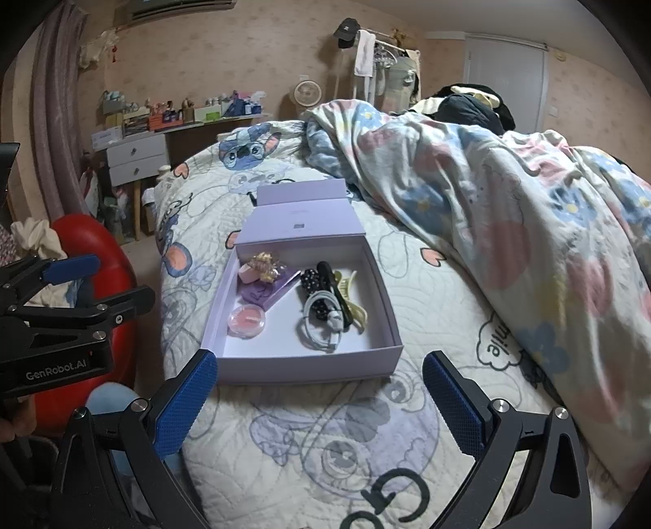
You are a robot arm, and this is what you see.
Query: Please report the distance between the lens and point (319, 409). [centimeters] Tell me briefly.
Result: Measured from the camera, point (319, 409) is 25.5 cm away.
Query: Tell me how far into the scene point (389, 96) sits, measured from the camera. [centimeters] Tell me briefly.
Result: Point (389, 96) appears at a camera distance of 150.6 cm.
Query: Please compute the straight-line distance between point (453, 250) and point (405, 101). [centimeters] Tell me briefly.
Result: Taking depth into account, point (453, 250) and point (405, 101) are 164.3 cm apart.
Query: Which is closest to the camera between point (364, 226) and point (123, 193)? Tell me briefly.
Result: Of point (364, 226) and point (123, 193), the one in front from the camera's view is point (364, 226).
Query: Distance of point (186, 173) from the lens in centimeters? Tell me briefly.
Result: The z-distance from the camera to point (186, 173) is 64.6 cm.
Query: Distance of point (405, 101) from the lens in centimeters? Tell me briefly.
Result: The distance from the camera to point (405, 101) is 143.8 cm.
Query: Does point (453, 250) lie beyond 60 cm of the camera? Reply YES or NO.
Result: NO
